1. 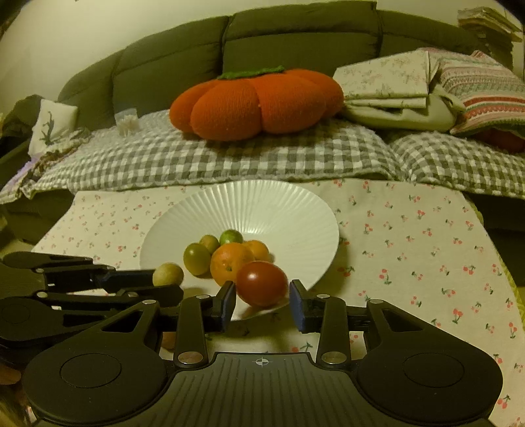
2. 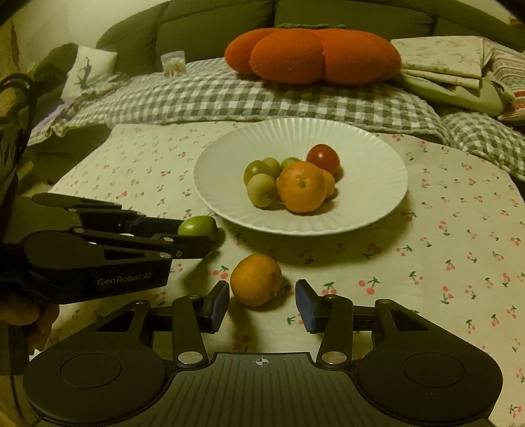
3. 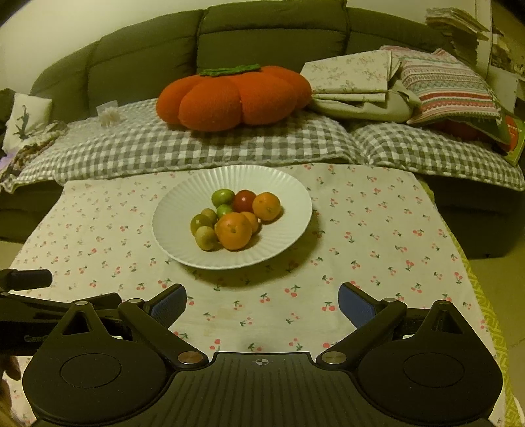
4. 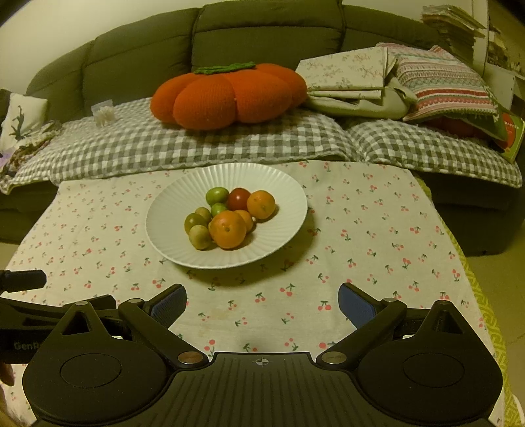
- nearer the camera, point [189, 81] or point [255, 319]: Point [255, 319].
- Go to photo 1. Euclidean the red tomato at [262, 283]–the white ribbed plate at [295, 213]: 6.2 inches.
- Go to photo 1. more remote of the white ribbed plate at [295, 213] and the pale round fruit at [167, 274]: The white ribbed plate.
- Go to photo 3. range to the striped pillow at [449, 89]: 16.1 inches.
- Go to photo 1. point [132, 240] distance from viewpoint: 12.7 inches.
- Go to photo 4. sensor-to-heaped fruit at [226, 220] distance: 10.4 inches.
